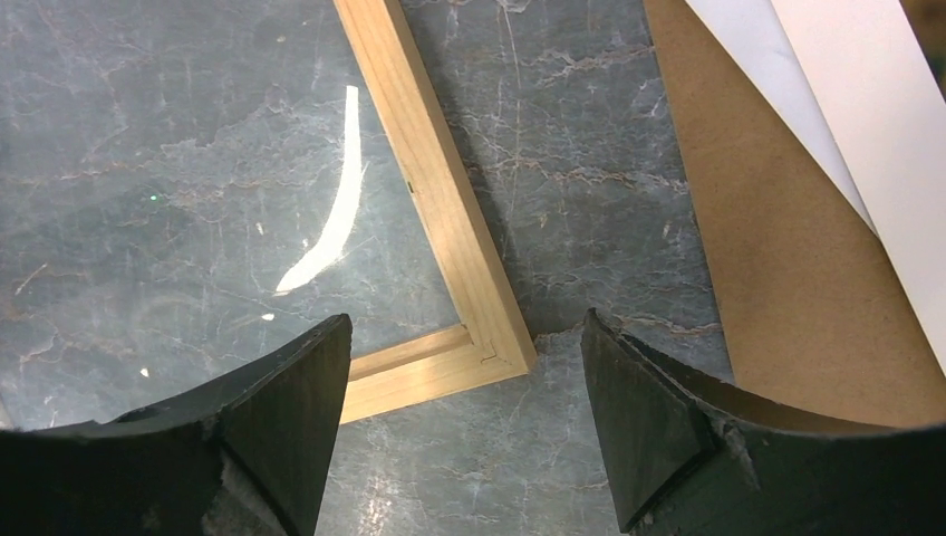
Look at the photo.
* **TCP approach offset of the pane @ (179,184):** 81 mm
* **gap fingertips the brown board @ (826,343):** 108 mm
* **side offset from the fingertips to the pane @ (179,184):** left by 127 mm
